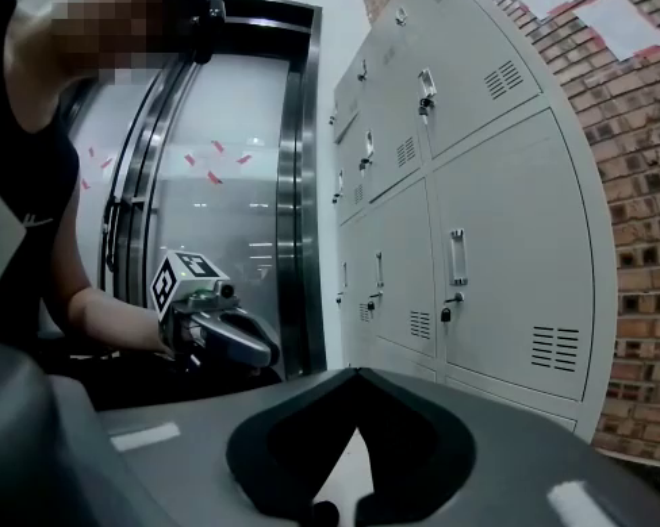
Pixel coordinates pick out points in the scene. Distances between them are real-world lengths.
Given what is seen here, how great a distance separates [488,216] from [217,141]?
1375 millimetres

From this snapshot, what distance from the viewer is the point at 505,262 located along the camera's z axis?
0.834ft

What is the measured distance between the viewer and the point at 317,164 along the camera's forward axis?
0.99 meters

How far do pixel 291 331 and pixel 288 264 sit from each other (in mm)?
340

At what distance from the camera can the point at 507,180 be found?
0.799ft

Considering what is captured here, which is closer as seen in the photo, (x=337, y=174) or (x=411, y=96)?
(x=411, y=96)

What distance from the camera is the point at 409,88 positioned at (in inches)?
17.98

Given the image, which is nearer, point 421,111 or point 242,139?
point 421,111

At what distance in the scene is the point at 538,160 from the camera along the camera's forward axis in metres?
0.19

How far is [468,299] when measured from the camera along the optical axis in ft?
1.05

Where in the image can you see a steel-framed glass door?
(234, 179)

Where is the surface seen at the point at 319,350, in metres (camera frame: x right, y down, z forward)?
(-0.055, 0.406, 0.909)

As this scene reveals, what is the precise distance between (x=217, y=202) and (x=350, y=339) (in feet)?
3.18

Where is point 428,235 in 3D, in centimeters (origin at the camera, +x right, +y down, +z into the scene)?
(22.0, -6.5, 42.6)

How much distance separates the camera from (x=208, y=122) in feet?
3.47

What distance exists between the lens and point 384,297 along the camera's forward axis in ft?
1.94

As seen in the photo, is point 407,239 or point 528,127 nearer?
point 528,127

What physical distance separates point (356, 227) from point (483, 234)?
51.3 cm
